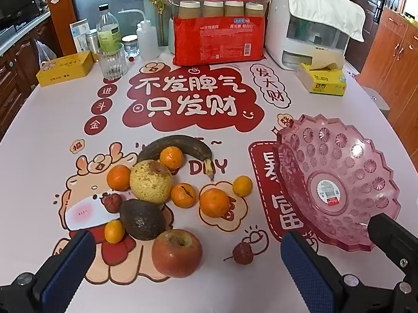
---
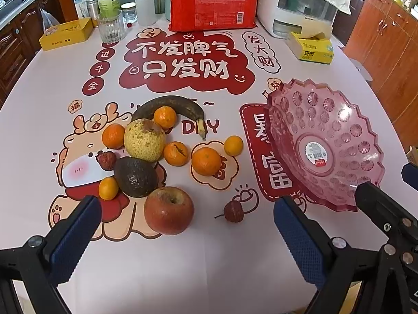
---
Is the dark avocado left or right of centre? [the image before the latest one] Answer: Left.
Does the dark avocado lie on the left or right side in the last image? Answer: Left.
